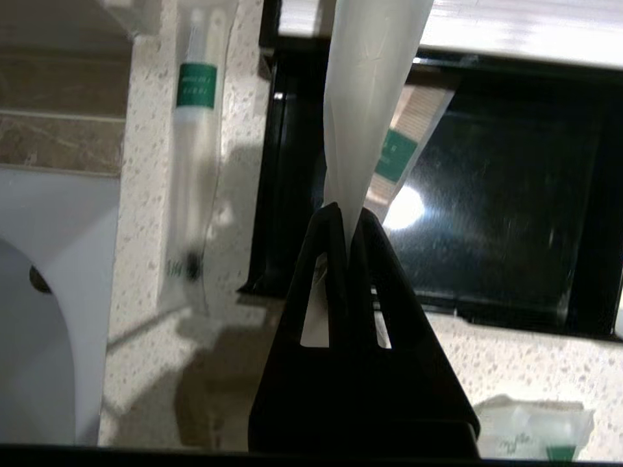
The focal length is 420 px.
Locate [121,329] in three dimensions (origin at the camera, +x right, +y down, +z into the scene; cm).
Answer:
(-13.3, 6.7, 29.1)

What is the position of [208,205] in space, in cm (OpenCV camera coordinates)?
(-6.9, -1.9, 28.3)

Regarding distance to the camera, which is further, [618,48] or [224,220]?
[224,220]

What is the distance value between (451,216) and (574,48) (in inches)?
4.35

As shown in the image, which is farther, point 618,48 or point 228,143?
point 228,143

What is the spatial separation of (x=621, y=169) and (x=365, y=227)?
198mm

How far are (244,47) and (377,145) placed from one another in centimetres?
19.6

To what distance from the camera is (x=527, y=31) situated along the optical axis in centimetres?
22.3

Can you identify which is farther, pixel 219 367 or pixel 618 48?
pixel 219 367

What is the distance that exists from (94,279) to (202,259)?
0.305 m

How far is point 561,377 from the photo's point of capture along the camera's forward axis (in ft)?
0.908

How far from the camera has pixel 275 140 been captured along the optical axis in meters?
0.275

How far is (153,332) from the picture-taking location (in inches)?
11.45

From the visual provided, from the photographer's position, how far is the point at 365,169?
13.4 cm

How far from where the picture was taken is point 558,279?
264mm

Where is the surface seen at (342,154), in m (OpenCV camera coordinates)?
(0.010, -0.025, 0.136)

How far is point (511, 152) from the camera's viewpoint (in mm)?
269

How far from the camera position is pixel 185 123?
0.275 m

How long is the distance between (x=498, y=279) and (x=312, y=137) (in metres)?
0.151

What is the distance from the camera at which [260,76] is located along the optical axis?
0.944ft

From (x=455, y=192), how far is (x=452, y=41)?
0.297 ft
